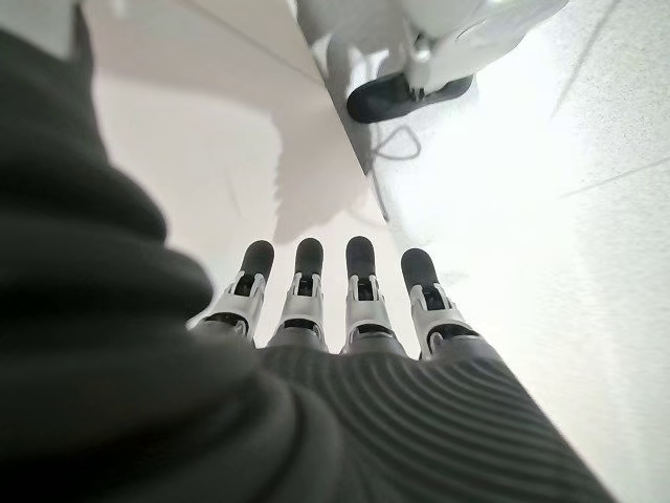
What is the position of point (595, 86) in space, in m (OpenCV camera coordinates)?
(0.386, -0.226, 0.410)

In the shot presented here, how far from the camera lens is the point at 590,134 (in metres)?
0.424

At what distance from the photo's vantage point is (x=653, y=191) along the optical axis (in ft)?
1.360

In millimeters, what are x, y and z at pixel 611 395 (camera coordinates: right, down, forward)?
(489, 226, 490)

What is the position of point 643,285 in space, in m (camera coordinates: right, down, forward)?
(0.488, 0.045, 0.444)

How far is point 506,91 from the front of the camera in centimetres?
44.4

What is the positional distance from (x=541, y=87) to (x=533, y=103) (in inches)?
0.84

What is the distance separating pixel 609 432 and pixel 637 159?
436 millimetres

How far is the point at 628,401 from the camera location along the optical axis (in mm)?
485

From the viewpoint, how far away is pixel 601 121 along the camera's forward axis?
1.367 feet

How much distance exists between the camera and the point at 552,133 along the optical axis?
1.440 feet

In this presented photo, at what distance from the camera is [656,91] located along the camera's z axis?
0.388 metres

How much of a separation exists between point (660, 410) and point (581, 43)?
56.8 centimetres

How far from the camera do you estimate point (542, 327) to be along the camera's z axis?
1.642ft

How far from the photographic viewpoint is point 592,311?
1.553 ft

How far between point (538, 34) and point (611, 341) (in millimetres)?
463

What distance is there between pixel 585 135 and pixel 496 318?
0.966 ft

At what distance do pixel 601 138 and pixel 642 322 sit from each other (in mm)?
279
